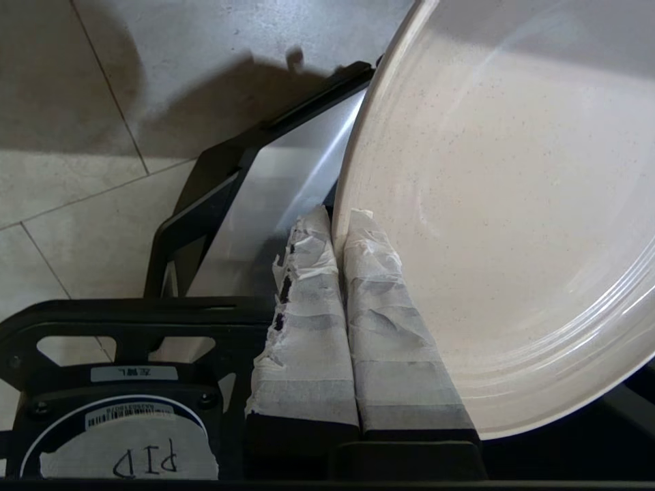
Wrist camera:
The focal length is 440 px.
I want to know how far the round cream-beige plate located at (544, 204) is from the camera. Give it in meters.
0.182 meters
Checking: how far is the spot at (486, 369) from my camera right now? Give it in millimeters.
188 millimeters
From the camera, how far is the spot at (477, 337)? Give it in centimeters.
18.8 centimeters
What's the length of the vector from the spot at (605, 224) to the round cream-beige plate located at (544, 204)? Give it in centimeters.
3.5 centimeters
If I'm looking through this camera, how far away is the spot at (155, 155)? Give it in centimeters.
62.5 centimeters
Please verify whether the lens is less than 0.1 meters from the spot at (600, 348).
no
